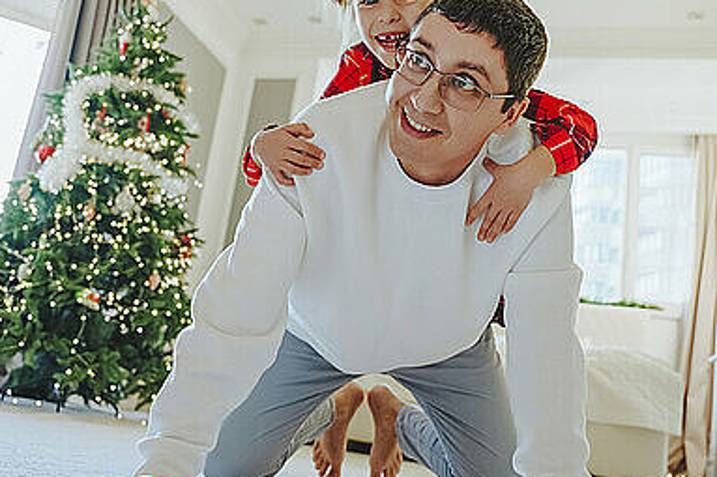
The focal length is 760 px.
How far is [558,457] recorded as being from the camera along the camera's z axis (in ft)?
3.44

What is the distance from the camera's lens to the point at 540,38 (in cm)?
110

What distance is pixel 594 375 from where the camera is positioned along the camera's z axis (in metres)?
3.67

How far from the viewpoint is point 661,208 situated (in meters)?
7.19

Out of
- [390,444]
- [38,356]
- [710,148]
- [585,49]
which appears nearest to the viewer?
[390,444]

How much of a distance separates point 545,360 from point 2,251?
9.75 ft

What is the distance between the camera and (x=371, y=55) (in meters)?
1.66

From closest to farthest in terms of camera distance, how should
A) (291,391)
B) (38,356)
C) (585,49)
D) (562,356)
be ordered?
1. (562,356)
2. (291,391)
3. (38,356)
4. (585,49)

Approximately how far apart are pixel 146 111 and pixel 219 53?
2.55m

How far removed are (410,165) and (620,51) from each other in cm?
507

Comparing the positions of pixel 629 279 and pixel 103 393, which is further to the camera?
pixel 629 279

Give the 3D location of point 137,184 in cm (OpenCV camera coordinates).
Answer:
(-105, -26, 358)

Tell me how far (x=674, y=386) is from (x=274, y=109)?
12.7 feet

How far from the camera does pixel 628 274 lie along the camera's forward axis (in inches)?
280

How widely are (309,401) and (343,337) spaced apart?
0.33 meters

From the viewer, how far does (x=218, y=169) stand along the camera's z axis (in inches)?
244

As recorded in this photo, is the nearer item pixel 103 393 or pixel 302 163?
pixel 302 163

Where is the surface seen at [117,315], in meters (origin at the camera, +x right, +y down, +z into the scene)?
(-1.11, 0.35, 3.46)

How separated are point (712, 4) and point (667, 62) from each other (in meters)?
0.57

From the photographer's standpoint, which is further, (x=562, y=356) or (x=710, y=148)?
(x=710, y=148)

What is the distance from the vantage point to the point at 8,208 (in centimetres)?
349

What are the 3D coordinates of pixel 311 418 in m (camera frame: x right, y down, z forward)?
(-0.11, 0.42, 1.78)

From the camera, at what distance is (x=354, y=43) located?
173 cm
